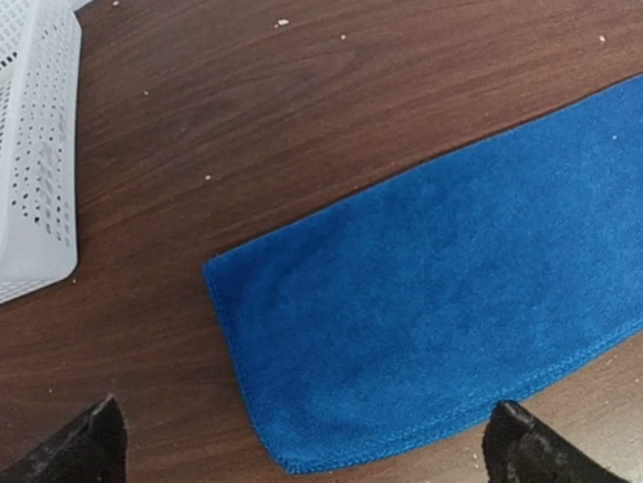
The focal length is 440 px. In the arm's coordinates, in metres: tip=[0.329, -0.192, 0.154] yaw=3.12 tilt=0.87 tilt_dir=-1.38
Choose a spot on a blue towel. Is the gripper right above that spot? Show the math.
Blue towel: at (464, 283)
Where the gripper would land: (366, 406)
Error right in the image: about 0.057 m
Error up in the image: about 0.064 m
Image right, in the arm's axes = (cos(yaw), sin(yaw)) = (cos(3.12), sin(3.12)) = (-1.000, 0.022)
Image up, in the arm's axes = (-sin(yaw), cos(yaw)) = (-0.022, -1.000)
Move = error right * image right + error up * image up = 0.057 * (-1.000, 0.022) + 0.064 * (-0.022, -1.000) = (-0.058, -0.063) m
Target = tip + move = (0.329, -0.192) + (-0.058, -0.063) = (0.271, -0.255) m
Length of the move = sqrt((-0.058)^2 + (-0.063)^2) = 0.086 m
Lined up (within 0.02 m)? 0.086 >= 0.02, so no
